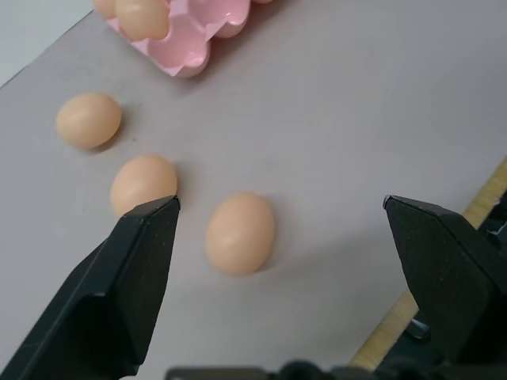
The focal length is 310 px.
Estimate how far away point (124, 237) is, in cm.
7.0
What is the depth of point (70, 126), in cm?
22.6
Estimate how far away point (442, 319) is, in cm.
7.4
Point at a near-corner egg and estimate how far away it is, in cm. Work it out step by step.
Location: (146, 178)
Edge pixels: (110, 194), (174, 168)
Size in pixels = sqrt((174 - 110)^2 + (194 - 168)^2) = 69 px
Physical size: about 4.3 cm
Distance from the camera = focal length * physical size / size in pixels = 310 * 4.3 / 69 = 19.3 cm
